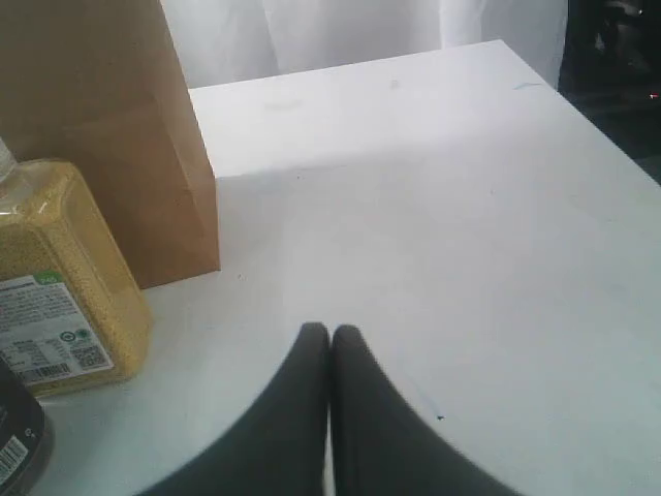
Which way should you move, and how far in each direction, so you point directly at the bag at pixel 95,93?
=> Left by 13.0 cm, up by 4.1 cm
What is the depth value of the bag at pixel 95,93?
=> About 29.1 cm
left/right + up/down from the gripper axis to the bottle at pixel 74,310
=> Left by 13.6 cm, down by 6.7 cm
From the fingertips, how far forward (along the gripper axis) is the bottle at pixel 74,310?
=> About 14.5 cm
